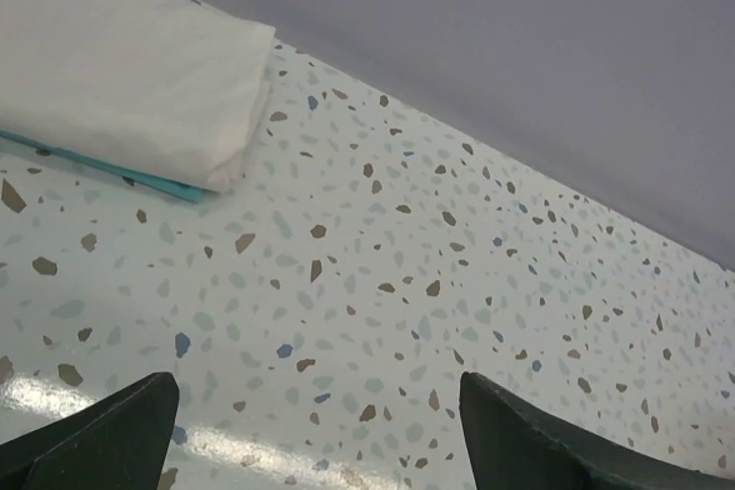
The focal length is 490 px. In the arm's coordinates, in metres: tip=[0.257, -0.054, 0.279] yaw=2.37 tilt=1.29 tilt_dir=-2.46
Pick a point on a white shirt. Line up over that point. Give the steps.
White shirt: pixel (99, 75)
Where the gripper would land: (198, 470)
Error right in the image ~ -0.127 m
Error up in the image ~ 0.308 m
Image right, in the arm's axes = (cos(yaw), sin(yaw)) = (cos(2.37), sin(2.37)) = (-0.717, 0.697)
Image up, in the arm's axes = (-sin(yaw), cos(yaw)) = (-0.697, -0.717)
Move = error right * image right + error up * image up = -0.127 * (-0.717, 0.697) + 0.308 * (-0.697, -0.717) = (-0.124, -0.309) m
Goal = tip + move = (0.257, -0.054) + (-0.124, -0.309) = (0.133, -0.363) m
Distance to move = sqrt((-0.124)**2 + (-0.309)**2) = 0.333 m
Lined up before the move (within 0.02 m)? 0.333 >= 0.02, so no
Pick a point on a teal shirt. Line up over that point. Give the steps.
Teal shirt: pixel (181, 188)
Where the gripper would land: (198, 470)
Error right in the image ~ -0.045 m
Error up in the image ~ 0.242 m
Image right, in the arm's axes = (cos(yaw), sin(yaw)) = (cos(2.37), sin(2.37)) = (-0.717, 0.697)
Image up, in the arm's axes = (-sin(yaw), cos(yaw)) = (-0.697, -0.717)
Move = error right * image right + error up * image up = -0.045 * (-0.717, 0.697) + 0.242 * (-0.697, -0.717) = (-0.136, -0.205) m
Goal = tip + move = (0.257, -0.054) + (-0.136, -0.205) = (0.121, -0.259) m
Distance to move = sqrt((-0.136)**2 + (-0.205)**2) = 0.246 m
Lined up before the move (within 0.02 m)? 0.246 >= 0.02, so no
